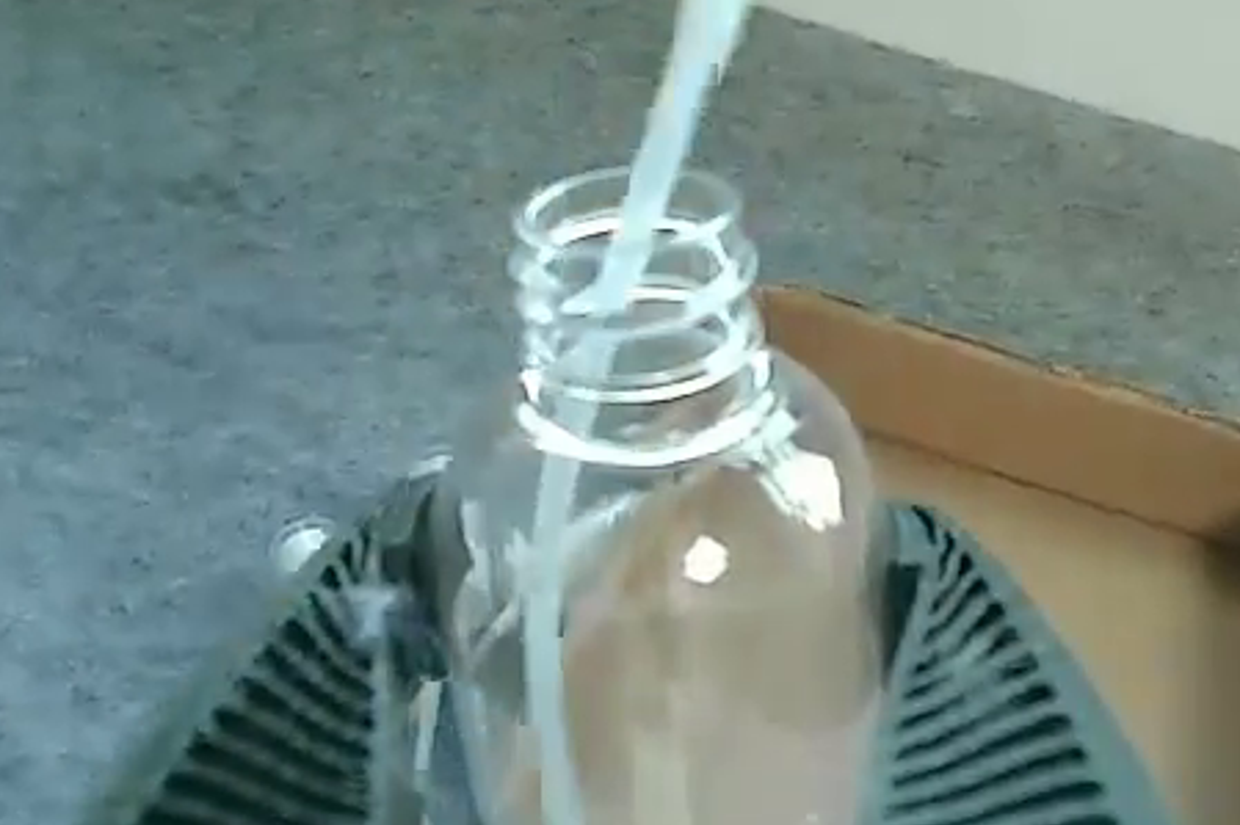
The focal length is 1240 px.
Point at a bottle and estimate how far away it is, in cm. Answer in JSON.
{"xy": [713, 580], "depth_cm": 10.8}
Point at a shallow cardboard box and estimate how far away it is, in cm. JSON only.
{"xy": [1186, 544], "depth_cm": 32.3}
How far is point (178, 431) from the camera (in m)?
0.33
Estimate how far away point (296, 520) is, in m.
0.31
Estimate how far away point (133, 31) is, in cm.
45.9
